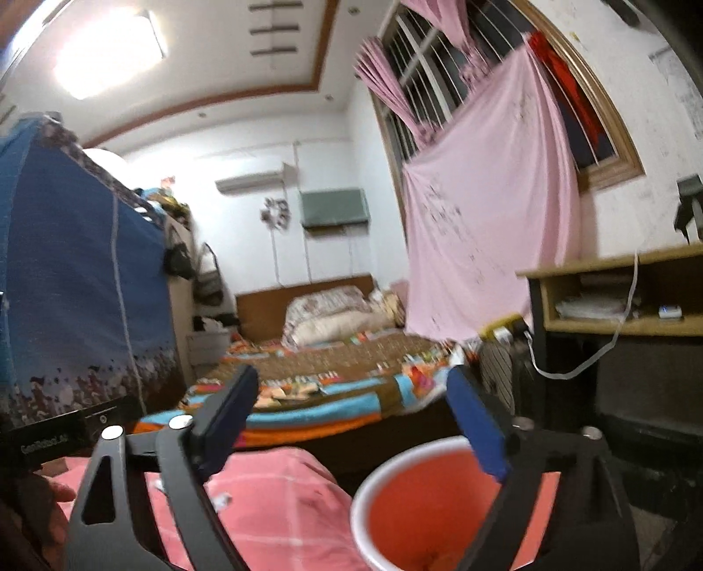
how about pixel (279, 230), is it farther than 4 meters from the camera
Answer:
Nope
how about pixel (529, 410), is it farther than 1 meter from the camera
Answer:
Nope
how about pixel (307, 183), is it farther than 1.6 meters from the camera
Answer:
Yep
how about pixel (329, 461), is it farther than 0.3 meters from the camera
Answer:
Yep
how about pixel (181, 277), is it farther than 1.4 meters from the camera
Answer:
Yep
